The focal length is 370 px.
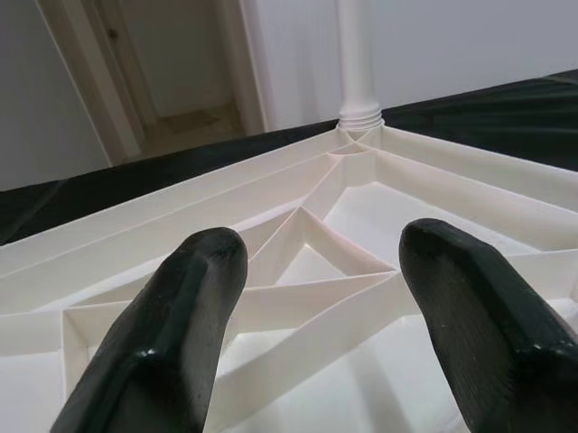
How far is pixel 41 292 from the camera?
256mm

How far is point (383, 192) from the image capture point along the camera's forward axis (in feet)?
1.165

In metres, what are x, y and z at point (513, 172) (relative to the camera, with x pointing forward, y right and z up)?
(0.304, 0.184, 0.036)

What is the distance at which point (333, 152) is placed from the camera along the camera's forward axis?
1.248 feet

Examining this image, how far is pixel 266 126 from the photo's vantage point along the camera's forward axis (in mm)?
717

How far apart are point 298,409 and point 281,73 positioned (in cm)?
60.2

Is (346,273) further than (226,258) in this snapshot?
Yes

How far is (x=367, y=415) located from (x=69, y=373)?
0.490 ft

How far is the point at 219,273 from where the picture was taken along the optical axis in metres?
0.081

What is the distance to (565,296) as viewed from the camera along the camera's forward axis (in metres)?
0.203

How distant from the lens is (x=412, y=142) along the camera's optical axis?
1.264 feet

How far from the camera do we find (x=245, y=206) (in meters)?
0.336

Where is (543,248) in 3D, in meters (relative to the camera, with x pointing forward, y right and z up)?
(0.251, 0.172, -0.022)

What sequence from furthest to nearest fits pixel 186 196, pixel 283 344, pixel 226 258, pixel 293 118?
1. pixel 293 118
2. pixel 186 196
3. pixel 283 344
4. pixel 226 258

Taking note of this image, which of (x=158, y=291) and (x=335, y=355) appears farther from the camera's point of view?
(x=335, y=355)

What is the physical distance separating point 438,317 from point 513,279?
0.83 inches

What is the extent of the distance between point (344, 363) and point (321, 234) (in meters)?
0.107

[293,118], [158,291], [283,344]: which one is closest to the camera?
[158,291]

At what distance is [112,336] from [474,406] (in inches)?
2.59

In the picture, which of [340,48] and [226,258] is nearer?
[226,258]

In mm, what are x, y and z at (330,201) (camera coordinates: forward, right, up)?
(336, 35, 13)

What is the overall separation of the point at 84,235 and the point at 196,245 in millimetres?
249

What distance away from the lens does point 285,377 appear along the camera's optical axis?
179mm
